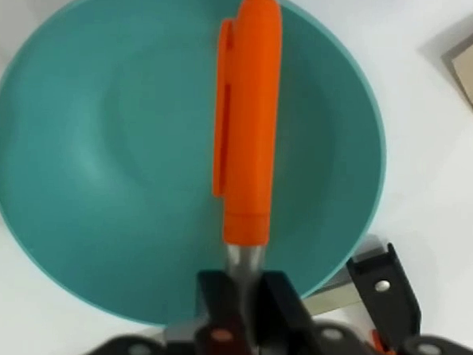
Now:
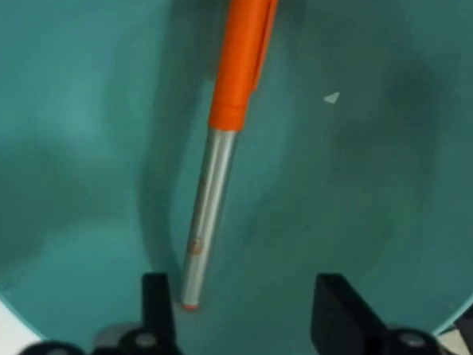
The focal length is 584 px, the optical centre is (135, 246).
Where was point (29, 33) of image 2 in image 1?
[51, 78]
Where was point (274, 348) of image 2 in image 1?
hidden
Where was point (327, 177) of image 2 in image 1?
hidden
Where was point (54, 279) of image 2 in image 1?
[63, 241]
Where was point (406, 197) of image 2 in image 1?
[313, 190]
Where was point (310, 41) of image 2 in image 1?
hidden
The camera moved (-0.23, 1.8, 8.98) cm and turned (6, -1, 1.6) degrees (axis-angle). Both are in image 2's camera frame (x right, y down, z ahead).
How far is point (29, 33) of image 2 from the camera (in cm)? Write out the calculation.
Same point in image 1: (51, 78)
Lens distortion: small
With the camera's turn undone = (51, 78) rotated by (-6, 1, -1.6) degrees = (60, 145)
Shift in y = 145 − 33 = 112 px
Pixels from centre = 145 − 246 = -101 px
Depth = (focal length × move down − pixels from centre × move ahead) ÷ shift = (584 × 1.8 − (-101) × 8.98) ÷ 112 = (1051.2 − (-906.98)) ÷ 112 = 1958.18 ÷ 112 = 17.5 cm
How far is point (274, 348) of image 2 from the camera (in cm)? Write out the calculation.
Same point in image 1: hidden, so can't triangulate
Depth by eye ≈ 22.2 cm
